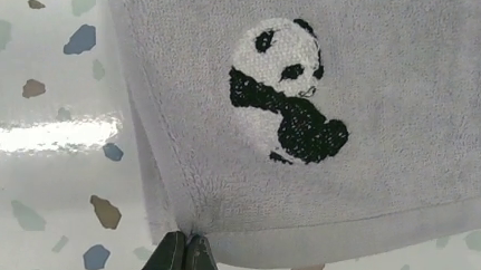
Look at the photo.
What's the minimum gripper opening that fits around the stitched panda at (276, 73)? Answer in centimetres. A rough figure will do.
About 4 cm, judging by the image.
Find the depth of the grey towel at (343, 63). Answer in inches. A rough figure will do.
7 in from the camera.
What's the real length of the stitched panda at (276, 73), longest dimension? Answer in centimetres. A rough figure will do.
About 6 cm.
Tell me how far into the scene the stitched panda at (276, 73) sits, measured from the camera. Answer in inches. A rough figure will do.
Roughly 7 in from the viewpoint.
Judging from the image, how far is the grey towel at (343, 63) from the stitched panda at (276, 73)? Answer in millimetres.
~29 mm
